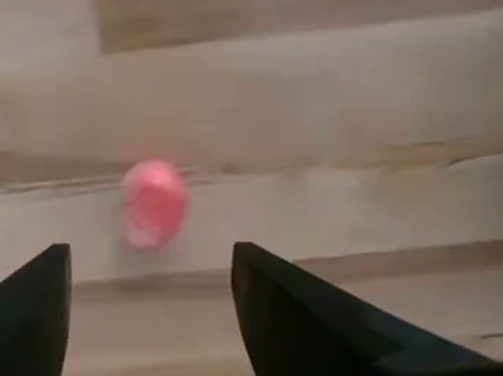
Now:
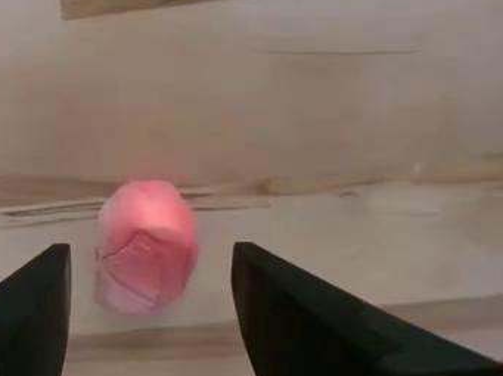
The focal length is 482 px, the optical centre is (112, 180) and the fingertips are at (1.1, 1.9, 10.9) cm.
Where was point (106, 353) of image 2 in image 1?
[118, 294]
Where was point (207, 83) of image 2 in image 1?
[196, 95]
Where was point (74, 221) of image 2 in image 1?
[102, 190]
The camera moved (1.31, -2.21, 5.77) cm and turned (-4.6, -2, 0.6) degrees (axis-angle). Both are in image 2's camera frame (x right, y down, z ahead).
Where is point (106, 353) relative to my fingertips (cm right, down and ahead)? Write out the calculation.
Same point in image 1: (118, 294)
Lens distortion: small
With the camera's turn undone = (118, 294) rotated by (4.6, 2, -0.6) degrees = (136, 254)
Parallax in y = 254 - 353 = -99 px
Pixels from centre = 254 - 180 = 74 px
Depth = (focal length × move down - pixels from centre × move ahead) / parallax = (482 × (-2.21) - 74 × 5.77) / (-99) = (-1065.22 - 426.98) / (-99) = -1492.2 / (-99) = 15.1 cm
Right of the camera = (x - centre x) × depth / focal length = (106 - 112) × 15.1 / 482 = -0.2 cm
Down from the camera = (y - centre y) × depth / focal length = (353 - 180) × 15.1 / 482 = 5.4 cm
From the fingertips = (right, down, depth) - fingertips = (-0.2, 5.4, 15.1) - (1.1, 1.9, 10.9) = (-1.3, 3.5, 4.2) cm
Would closing now pinch that exact spot? no
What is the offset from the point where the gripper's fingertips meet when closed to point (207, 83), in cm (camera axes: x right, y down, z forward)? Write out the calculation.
Same point in image 1: (196, 95)
Lens distortion: small
With the camera's turn undone = (196, 95) rotated by (4.6, 2, -0.6) degrees = (214, 53)
Parallax in y = 53 - 83 = -30 px
Pixels from centre = 53 - 180 = -127 px
Depth = (focal length × move down - pixels from centre × move ahead) / parallax = (482 × (-2.21) - (-127) × 5.77) / (-30) = (-1065.22 - (-732.79)) / (-30) = -332.43 / (-30) = 11.1 cm
Right of the camera = (x - centre x) × depth / focal length = (207 - 112) × 11.1 / 482 = 2.2 cm
Down from the camera = (y - centre y) × depth / focal length = (83 - 180) × 11.1 / 482 = -2.2 cm
From the fingertips = (right, down, depth) - fingertips = (2.2, -2.2, 11.1) - (1.1, 1.9, 10.9) = (1.1, -4.1, 0.2) cm
Would closing now pinch that exact spot? no
